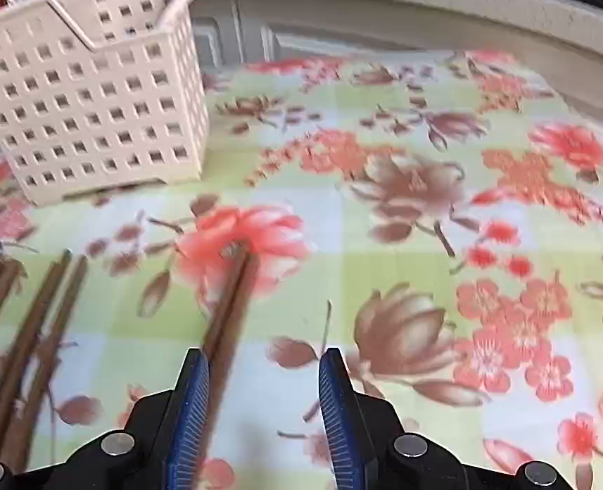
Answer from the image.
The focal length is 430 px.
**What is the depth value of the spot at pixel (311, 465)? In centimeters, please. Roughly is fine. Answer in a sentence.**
The range from the camera to the spot at pixel (311, 465) is 15cm.

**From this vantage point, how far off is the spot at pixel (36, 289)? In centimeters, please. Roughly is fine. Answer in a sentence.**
The camera is separated from the spot at pixel (36, 289) by 22cm.

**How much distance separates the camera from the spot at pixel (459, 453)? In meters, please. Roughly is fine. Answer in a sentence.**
The depth of the spot at pixel (459, 453) is 0.15m.

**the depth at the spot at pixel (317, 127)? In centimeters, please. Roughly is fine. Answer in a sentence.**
The z-distance from the camera to the spot at pixel (317, 127) is 34cm.

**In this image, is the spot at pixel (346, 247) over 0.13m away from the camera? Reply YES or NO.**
YES

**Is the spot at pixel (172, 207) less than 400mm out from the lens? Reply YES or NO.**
YES

